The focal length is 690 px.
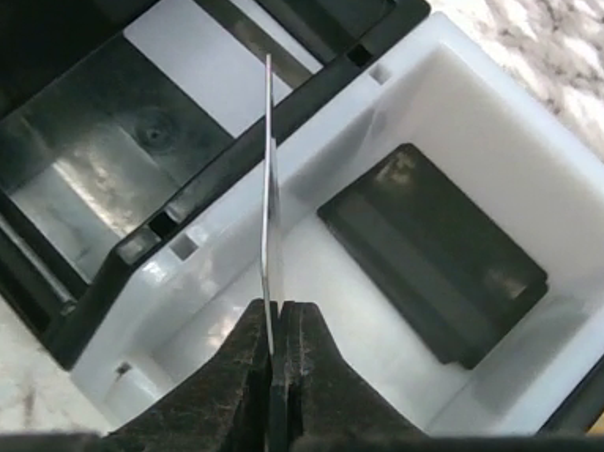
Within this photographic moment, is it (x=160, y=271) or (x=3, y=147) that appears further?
(x=3, y=147)

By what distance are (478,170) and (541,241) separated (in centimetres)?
3.9

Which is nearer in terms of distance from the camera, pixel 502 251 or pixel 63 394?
pixel 63 394

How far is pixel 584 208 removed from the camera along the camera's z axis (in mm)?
240

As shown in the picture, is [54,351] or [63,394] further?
[63,394]

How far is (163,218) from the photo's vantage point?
0.213 metres

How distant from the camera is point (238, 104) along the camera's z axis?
0.307 m

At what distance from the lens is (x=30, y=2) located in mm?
256

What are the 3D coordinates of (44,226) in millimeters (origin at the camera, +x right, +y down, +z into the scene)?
(-108, 0, 288)

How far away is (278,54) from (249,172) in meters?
0.114

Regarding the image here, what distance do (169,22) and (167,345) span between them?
0.147 metres

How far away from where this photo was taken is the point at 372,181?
299 mm

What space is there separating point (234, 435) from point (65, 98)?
0.840ft

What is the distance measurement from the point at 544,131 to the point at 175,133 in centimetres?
15.6

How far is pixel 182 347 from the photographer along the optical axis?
0.278m

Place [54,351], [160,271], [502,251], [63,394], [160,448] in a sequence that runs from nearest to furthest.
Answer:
[160,448] → [160,271] → [54,351] → [63,394] → [502,251]

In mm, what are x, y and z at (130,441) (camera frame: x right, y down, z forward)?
(-19, 24, 75)

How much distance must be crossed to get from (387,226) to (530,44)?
124mm

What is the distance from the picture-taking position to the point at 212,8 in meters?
0.319

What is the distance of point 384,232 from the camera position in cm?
29.4

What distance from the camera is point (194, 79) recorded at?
0.309 meters

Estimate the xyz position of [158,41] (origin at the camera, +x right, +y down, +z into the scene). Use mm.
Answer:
(-65, -84, 313)

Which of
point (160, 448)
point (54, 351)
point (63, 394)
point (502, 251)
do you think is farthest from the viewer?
point (502, 251)
